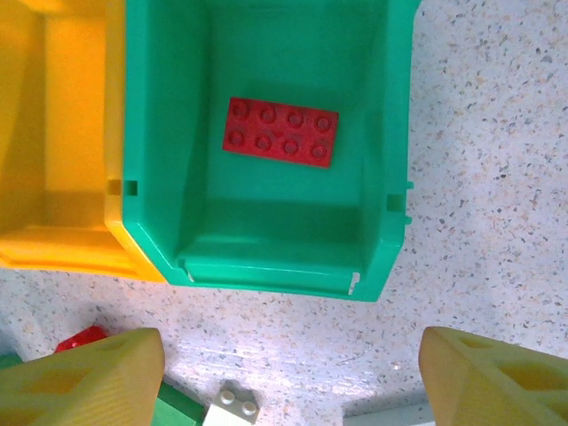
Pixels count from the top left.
[INFO] less depth (the surface at (113, 228) vs the flat red eight-stud plate near (280, 131)): The surface at (113, 228).
[INFO] range the flat red eight-stud plate near (280, 131) to the surface at (460, 106): 108 millimetres.
[INFO] the surface at (302, 371) camera distance: 230 millimetres.
[INFO] the surface at (460, 106) camera depth: 205 millimetres.
[INFO] range to the surface at (479, 196): 206 millimetres.
[INFO] the surface at (250, 199) distance from viewpoint: 224 millimetres.
[INFO] the surface at (398, 223) depth: 139 millimetres.
